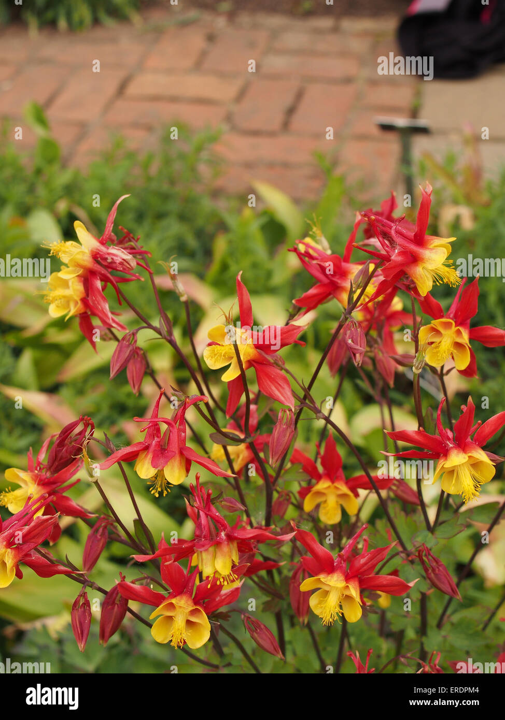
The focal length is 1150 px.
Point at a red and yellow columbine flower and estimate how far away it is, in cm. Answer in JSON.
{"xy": [215, 542], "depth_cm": 43.6}
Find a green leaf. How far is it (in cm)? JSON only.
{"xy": [281, 209], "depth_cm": 80.2}
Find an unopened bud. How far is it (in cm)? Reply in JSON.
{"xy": [112, 613], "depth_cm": 45.6}
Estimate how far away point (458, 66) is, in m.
1.080
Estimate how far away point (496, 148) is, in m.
0.963
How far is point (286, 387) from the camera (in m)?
0.442
